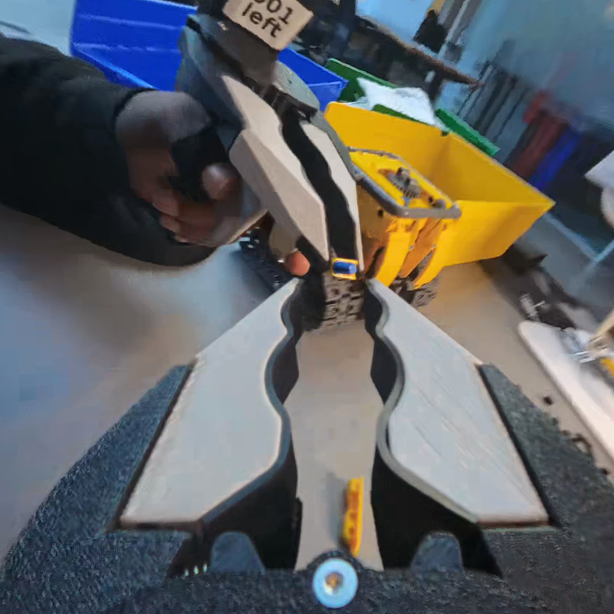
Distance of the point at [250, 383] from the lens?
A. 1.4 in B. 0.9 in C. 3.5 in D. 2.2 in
C
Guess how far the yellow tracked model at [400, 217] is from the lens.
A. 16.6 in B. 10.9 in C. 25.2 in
B
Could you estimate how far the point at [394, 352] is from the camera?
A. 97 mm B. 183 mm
A
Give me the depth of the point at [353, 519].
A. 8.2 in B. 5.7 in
A
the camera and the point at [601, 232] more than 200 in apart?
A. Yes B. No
B
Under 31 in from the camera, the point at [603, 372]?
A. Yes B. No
A
